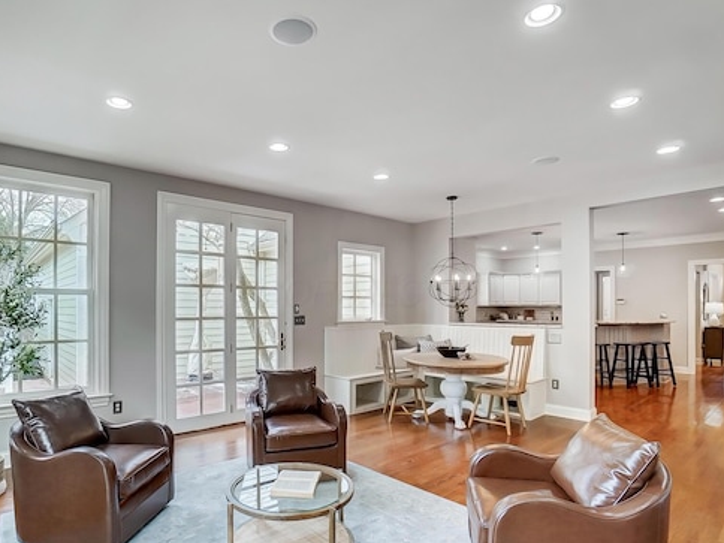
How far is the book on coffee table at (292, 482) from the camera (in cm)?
246.7
